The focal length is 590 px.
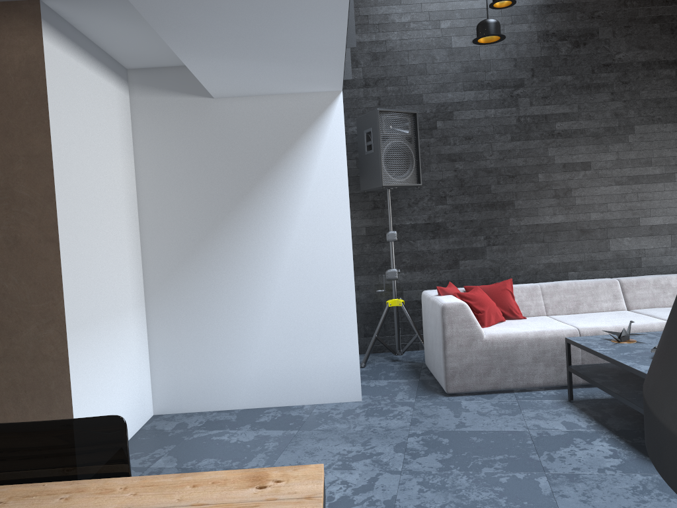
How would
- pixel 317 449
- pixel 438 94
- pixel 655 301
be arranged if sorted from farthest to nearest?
1. pixel 438 94
2. pixel 655 301
3. pixel 317 449

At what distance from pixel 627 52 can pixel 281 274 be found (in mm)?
4218

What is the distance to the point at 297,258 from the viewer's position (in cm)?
423

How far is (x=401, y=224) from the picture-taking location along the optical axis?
584 centimetres

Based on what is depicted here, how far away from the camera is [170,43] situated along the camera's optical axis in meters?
2.97

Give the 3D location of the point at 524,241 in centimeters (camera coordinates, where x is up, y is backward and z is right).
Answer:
(11, -586, 186)

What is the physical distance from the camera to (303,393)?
4.26 metres

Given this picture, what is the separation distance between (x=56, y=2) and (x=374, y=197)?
345cm

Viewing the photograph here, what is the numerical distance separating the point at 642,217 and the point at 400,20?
310cm

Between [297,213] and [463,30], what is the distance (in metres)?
2.91

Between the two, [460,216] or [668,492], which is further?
[460,216]

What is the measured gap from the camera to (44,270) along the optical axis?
2963 millimetres

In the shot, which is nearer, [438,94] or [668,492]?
[668,492]

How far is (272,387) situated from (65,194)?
1993 mm

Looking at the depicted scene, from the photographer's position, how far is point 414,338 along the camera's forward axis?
5.32 meters

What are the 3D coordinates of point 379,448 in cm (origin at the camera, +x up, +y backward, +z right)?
(-111, -333, 23)

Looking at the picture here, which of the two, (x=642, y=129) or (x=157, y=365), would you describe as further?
(x=642, y=129)

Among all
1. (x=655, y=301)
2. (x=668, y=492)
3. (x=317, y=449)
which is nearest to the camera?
(x=668, y=492)

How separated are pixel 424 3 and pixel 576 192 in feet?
7.87

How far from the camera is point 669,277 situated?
16.4ft

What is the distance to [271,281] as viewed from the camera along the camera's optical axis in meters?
4.23

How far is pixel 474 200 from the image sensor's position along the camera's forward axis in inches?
230

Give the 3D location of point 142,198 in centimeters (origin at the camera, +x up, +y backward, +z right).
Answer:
(39, -420, -140)
